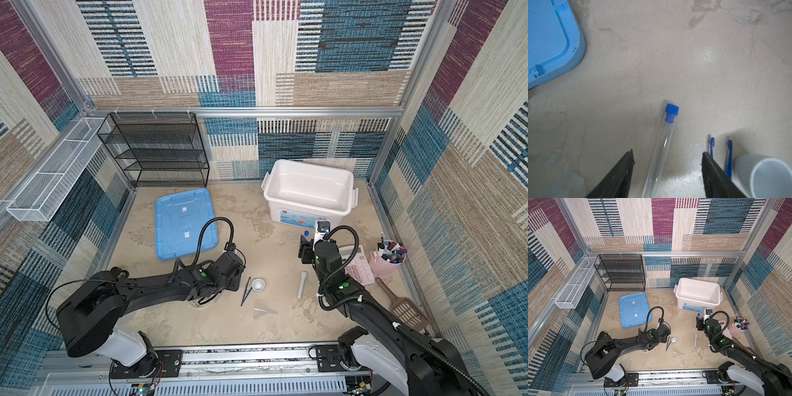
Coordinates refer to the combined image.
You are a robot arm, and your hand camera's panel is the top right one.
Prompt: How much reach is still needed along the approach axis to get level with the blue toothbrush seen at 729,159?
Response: 24mm

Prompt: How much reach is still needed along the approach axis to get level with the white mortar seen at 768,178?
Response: 6mm

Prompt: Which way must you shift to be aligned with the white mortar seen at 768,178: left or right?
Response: Right

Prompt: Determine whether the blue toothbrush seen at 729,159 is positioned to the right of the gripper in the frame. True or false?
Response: True

